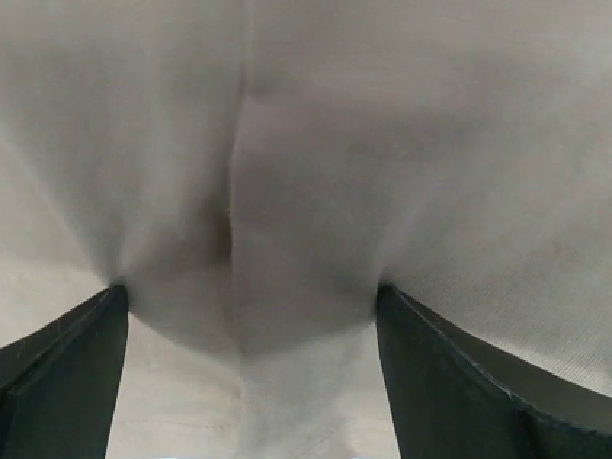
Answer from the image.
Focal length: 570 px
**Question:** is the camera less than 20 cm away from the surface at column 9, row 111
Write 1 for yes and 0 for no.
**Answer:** 1

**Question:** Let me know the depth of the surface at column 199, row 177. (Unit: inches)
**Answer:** 5.1 in

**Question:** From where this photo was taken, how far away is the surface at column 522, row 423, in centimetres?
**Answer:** 7.1 cm

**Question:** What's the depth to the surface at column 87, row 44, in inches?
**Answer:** 4.5 in

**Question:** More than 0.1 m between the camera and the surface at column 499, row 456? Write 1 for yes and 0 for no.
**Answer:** 0

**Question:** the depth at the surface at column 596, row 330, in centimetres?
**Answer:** 14.7 cm

